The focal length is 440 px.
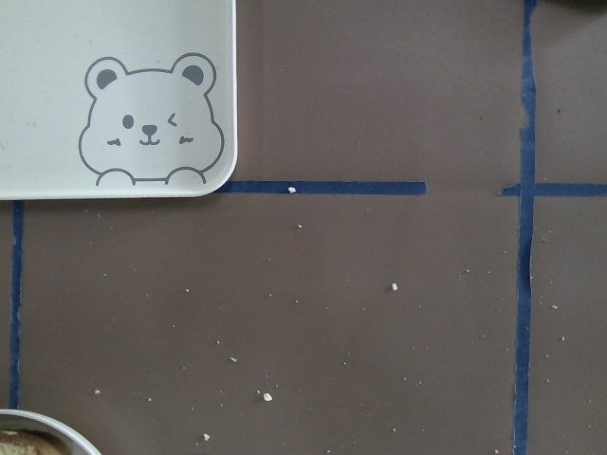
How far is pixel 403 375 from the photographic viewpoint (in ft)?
1.08

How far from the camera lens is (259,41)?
33.7cm

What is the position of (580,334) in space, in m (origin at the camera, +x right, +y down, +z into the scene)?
(0.200, 0.078, 0.317)

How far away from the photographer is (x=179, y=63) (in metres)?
0.34

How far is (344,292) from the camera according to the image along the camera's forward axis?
13.06 inches

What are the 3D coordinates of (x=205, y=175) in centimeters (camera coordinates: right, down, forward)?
(-7.7, -3.9, 33.9)

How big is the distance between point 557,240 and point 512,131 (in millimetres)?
86

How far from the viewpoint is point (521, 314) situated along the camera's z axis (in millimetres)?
321

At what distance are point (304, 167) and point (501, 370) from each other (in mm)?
209

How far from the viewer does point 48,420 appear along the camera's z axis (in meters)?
0.33

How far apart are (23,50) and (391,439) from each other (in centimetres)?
42.0

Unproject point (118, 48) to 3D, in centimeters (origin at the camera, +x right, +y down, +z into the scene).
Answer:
(-14.7, -14.0, 34.6)

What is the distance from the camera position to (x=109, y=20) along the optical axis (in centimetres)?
34.6

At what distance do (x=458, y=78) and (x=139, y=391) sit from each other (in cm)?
34.3

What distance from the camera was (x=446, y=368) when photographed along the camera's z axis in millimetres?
325

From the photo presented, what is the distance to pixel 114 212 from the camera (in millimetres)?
347

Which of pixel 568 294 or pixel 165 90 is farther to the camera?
pixel 165 90

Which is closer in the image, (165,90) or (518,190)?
(518,190)

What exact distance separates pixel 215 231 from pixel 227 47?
142 millimetres

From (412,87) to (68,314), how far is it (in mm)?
321
